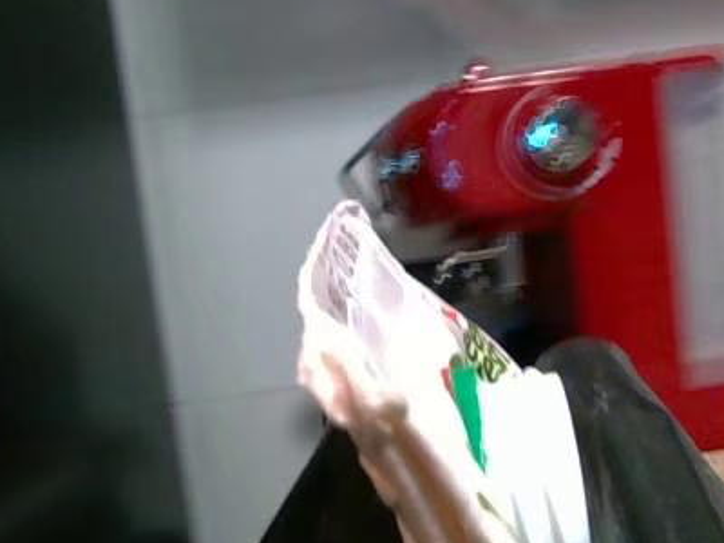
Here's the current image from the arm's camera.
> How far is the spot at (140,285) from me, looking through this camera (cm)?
59.9
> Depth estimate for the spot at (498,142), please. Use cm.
45.6
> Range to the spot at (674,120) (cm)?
45.3
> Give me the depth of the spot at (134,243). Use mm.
604
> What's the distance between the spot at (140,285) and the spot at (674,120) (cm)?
41.2
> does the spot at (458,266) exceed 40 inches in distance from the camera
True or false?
False.
